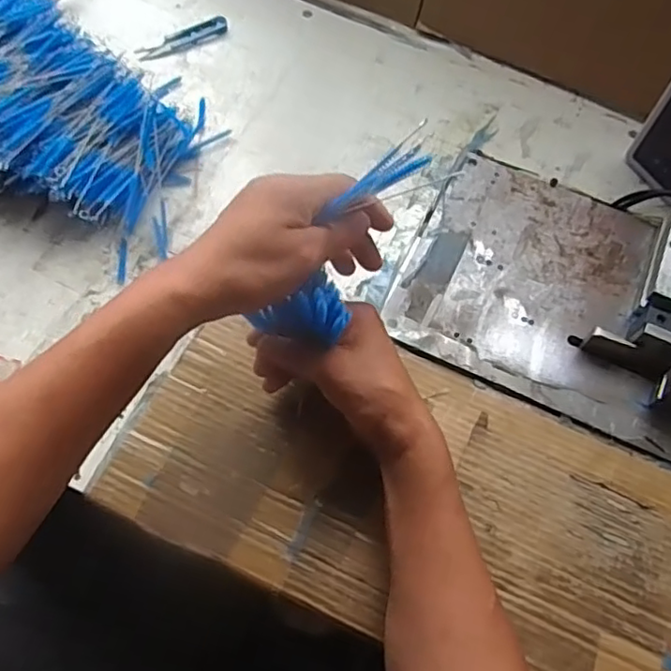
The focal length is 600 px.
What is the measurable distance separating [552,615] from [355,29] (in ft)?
2.088

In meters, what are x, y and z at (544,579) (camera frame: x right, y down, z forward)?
(0.154, 0.179, 0.439)

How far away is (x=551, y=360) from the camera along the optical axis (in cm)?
50.7

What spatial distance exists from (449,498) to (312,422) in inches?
5.13

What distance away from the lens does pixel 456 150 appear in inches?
24.65

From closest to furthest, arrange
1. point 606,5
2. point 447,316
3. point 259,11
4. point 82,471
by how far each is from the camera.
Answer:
point 82,471
point 447,316
point 606,5
point 259,11

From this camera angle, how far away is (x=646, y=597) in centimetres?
43.3

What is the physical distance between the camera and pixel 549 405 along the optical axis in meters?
0.489

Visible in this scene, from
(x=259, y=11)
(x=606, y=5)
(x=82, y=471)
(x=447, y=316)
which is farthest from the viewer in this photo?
(x=259, y=11)

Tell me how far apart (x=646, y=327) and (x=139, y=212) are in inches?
17.84

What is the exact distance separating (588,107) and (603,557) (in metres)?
0.479

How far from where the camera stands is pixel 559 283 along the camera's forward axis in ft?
1.776

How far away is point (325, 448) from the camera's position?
470 mm

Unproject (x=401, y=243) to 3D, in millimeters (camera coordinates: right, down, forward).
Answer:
(64, -88, 570)

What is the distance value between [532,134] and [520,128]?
0.047 feet

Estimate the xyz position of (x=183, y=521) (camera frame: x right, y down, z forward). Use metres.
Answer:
(-0.112, 0.137, 0.455)

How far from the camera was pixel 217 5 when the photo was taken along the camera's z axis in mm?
713

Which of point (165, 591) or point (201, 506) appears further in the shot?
point (165, 591)

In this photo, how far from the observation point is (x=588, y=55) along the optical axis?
65.5 centimetres

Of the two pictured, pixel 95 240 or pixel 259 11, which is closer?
pixel 95 240

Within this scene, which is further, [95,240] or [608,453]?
[95,240]

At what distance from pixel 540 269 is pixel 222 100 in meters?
0.378

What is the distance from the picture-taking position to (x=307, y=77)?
676 millimetres
